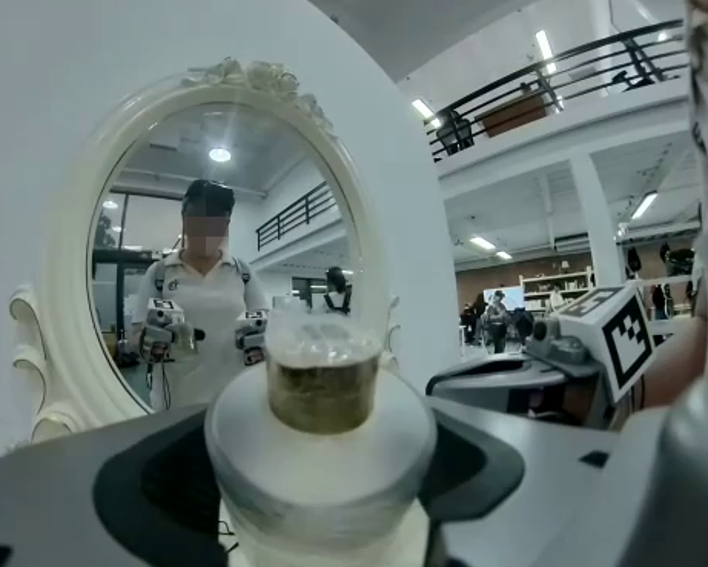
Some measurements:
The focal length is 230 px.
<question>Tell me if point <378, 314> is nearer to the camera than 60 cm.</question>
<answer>Yes.</answer>
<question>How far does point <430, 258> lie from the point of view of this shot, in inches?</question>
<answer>Around 29.2 in.</answer>
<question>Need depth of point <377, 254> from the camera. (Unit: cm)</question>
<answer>Around 49.6 cm.</answer>
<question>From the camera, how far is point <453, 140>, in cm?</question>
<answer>Around 266.2 cm.</answer>
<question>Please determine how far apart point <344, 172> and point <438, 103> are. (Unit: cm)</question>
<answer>Around 501.1 cm.</answer>
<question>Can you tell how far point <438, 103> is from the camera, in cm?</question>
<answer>Around 385.2 cm.</answer>
